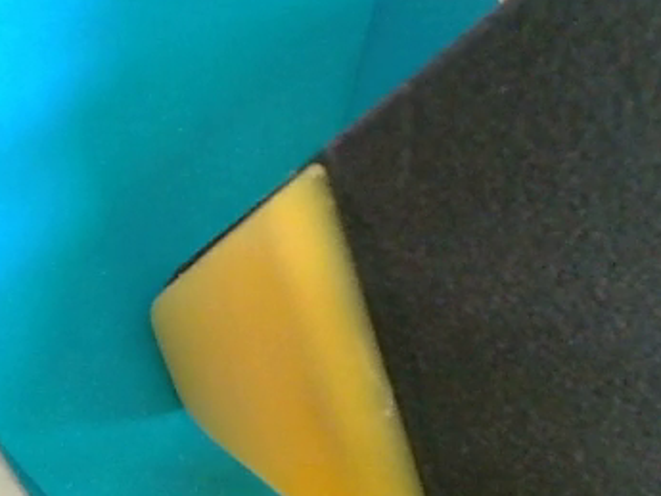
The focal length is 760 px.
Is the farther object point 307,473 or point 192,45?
point 192,45

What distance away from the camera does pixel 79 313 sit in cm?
8.2

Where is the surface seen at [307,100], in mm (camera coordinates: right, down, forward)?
(-3, -19, 100)

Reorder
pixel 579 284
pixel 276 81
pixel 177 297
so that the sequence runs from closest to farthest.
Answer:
pixel 579 284 < pixel 177 297 < pixel 276 81

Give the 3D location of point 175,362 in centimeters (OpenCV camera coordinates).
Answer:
(-1.7, 1.3, 8.3)

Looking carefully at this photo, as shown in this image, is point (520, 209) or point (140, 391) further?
point (140, 391)

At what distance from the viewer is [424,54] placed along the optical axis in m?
0.111

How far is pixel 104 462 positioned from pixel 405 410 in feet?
0.141

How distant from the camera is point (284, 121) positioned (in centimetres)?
9.8

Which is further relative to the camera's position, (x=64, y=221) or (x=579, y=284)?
(x=64, y=221)

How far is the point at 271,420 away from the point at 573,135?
3.7cm

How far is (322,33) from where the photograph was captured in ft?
0.334

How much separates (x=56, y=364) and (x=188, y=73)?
37 mm

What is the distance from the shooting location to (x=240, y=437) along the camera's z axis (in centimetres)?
7.4

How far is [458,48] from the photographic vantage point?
46 millimetres

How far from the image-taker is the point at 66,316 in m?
0.081

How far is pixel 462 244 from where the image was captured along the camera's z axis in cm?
4.9

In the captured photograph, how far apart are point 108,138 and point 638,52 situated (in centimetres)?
6.0

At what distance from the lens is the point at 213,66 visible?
9.3 cm

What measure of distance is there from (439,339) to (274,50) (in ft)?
0.189

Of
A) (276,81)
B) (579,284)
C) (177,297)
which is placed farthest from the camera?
(276,81)

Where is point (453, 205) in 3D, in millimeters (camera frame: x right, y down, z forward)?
(8, -3, 48)
